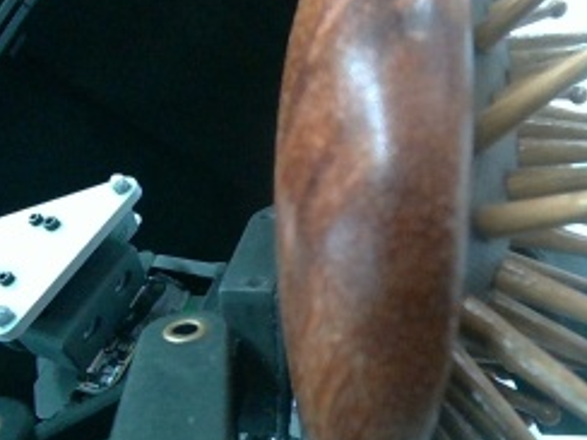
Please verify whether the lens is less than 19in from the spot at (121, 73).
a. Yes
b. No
b
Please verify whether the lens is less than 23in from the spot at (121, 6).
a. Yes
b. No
b
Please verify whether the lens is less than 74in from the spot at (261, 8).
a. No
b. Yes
b
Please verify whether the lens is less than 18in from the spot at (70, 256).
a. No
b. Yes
b
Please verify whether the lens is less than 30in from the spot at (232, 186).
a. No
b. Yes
a
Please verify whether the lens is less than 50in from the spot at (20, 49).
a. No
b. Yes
b
